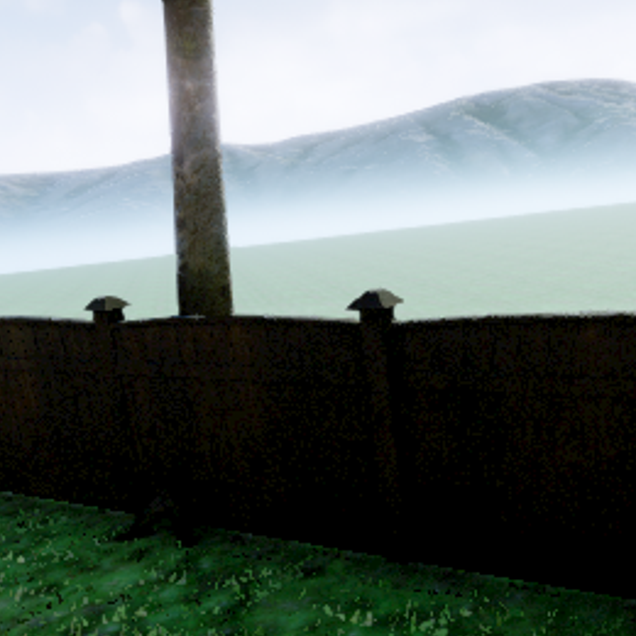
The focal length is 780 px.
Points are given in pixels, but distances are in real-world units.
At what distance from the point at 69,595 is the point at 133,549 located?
852 millimetres

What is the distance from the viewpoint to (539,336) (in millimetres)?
5303

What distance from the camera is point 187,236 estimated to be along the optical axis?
7631 mm

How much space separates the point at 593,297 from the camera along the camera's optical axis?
19.8m

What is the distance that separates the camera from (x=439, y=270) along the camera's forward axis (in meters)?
30.3

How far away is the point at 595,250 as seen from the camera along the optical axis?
31.1m

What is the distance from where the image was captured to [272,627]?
18.4ft

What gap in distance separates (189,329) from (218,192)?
1.40m

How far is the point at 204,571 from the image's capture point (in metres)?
6.67

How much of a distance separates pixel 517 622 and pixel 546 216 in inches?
2224

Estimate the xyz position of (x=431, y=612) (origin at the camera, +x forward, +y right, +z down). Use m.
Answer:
(5.25, 0.81, 2.07)

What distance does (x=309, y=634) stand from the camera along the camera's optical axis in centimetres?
543

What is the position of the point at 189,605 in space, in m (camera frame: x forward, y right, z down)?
(6.11, -0.98, 2.28)

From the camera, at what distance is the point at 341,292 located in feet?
88.4

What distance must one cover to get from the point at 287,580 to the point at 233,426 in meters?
1.55

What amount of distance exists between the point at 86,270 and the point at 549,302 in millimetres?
39209

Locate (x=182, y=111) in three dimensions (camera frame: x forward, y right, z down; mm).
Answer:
(7547, -1188, -1851)
